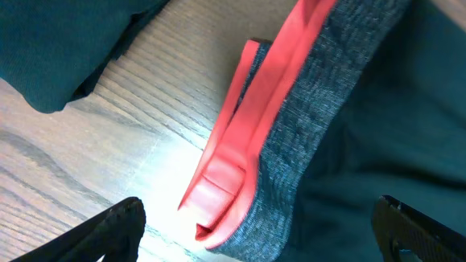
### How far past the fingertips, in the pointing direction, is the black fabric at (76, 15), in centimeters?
8.6 centimeters

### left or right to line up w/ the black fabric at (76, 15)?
Left

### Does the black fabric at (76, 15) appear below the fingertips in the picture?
No

